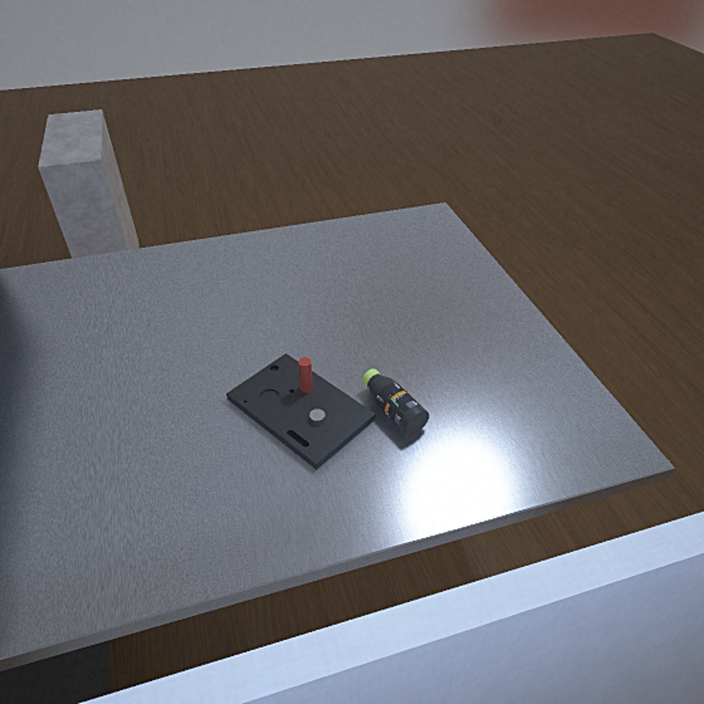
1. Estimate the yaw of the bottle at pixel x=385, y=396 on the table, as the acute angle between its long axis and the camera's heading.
35 deg
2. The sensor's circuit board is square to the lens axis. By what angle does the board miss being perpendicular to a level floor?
43 deg
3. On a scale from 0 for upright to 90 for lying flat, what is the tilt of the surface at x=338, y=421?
90 deg
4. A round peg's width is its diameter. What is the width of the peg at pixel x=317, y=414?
2.4 cm
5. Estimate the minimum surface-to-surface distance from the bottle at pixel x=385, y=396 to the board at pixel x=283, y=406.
1.2 cm
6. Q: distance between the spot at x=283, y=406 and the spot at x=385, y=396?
16.0 cm
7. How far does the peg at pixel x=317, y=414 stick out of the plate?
0.9 cm
